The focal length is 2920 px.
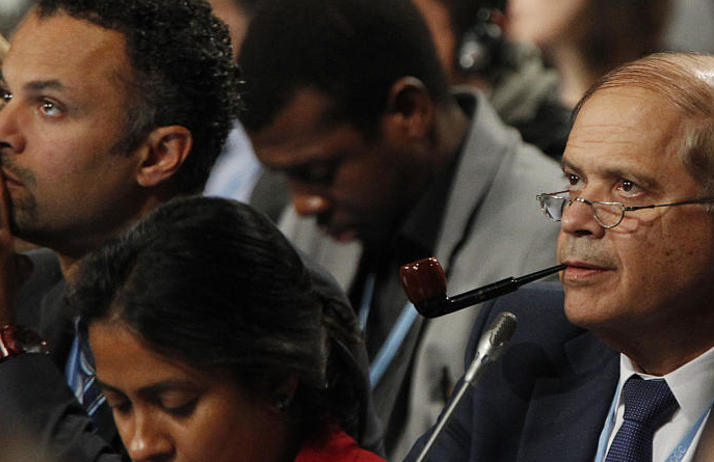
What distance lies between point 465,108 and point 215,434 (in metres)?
3.55

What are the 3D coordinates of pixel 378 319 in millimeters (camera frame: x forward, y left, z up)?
(6981, -52, -211)

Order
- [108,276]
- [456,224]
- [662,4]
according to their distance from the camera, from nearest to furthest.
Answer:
[108,276], [456,224], [662,4]

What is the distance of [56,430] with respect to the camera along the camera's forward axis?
15.8ft

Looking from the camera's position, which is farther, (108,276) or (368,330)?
(368,330)

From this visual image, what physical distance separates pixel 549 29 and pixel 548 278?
519 cm

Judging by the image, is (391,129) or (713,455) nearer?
(713,455)

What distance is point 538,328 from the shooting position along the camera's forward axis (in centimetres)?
511

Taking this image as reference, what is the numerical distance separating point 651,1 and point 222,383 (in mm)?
6460

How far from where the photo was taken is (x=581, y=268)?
4541 mm

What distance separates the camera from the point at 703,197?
4.42 m

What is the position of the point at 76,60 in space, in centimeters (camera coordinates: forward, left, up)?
(550, 53, 32)

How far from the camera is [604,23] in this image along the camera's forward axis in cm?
1043

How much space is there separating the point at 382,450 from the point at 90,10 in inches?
42.4

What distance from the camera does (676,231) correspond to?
4421mm

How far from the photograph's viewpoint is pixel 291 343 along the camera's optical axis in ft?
13.4

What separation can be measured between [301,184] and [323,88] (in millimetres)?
247

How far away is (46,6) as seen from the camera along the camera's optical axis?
5676mm

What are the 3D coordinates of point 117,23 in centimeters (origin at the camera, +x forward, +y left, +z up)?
(554, 45, 39)

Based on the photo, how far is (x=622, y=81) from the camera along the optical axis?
15.3 ft

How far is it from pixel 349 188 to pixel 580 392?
1.99 m

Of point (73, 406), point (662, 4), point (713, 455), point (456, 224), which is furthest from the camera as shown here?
point (662, 4)

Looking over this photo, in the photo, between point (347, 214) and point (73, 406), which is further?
point (347, 214)
